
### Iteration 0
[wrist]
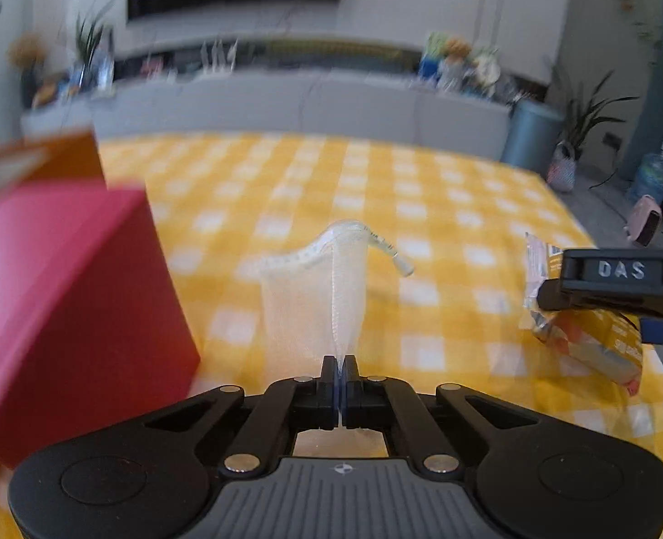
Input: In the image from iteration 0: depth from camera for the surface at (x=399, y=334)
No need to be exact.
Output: The estimated depth of the surface at (x=399, y=334) from the camera is 21 cm.
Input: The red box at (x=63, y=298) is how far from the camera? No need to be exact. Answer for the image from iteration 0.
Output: The camera sees the red box at (x=63, y=298) at a depth of 7 cm.

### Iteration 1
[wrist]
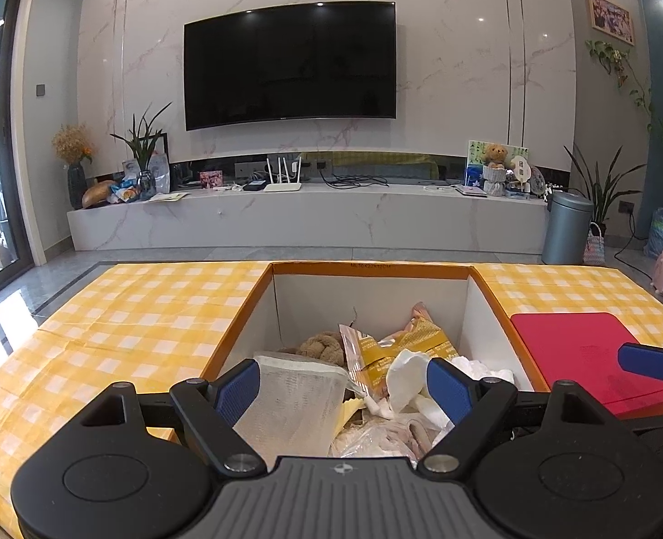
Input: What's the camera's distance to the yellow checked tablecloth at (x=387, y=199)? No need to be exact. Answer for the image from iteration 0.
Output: In camera coordinates, the yellow checked tablecloth at (x=387, y=199) has a depth of 33 cm.
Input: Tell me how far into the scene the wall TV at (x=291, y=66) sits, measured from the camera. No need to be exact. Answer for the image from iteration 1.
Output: Relative to the camera, the wall TV at (x=291, y=66) sits at a depth of 152 cm.
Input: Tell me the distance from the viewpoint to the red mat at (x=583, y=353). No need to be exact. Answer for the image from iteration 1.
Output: From where the picture was taken, the red mat at (x=583, y=353) is about 18 cm away.
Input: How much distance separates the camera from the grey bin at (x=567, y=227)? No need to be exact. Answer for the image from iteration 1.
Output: Looking through the camera, the grey bin at (x=567, y=227) is about 139 cm away.
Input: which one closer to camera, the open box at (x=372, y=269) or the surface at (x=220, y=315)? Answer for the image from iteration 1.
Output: Weighing the open box at (x=372, y=269) against the surface at (x=220, y=315) for camera distance, the nearer is the open box at (x=372, y=269).
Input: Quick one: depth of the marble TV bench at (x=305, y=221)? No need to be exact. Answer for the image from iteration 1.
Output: The depth of the marble TV bench at (x=305, y=221) is 171 cm.
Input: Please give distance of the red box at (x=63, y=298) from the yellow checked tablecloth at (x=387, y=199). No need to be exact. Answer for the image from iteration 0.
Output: The vector from the red box at (x=63, y=298) to the yellow checked tablecloth at (x=387, y=199) has a length of 30 cm.
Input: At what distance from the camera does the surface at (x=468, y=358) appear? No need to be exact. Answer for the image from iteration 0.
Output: Measured from the camera, the surface at (x=468, y=358) is 19 cm away.
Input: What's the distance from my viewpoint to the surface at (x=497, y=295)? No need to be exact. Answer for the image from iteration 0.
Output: The surface at (x=497, y=295) is at a depth of 24 cm.
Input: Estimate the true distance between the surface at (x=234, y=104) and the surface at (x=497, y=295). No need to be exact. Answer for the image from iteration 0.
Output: The direct distance between the surface at (x=234, y=104) and the surface at (x=497, y=295) works out to 156 cm.
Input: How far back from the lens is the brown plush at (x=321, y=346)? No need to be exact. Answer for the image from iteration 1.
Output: Seen from the camera, the brown plush at (x=321, y=346) lies at a depth of 30 cm.
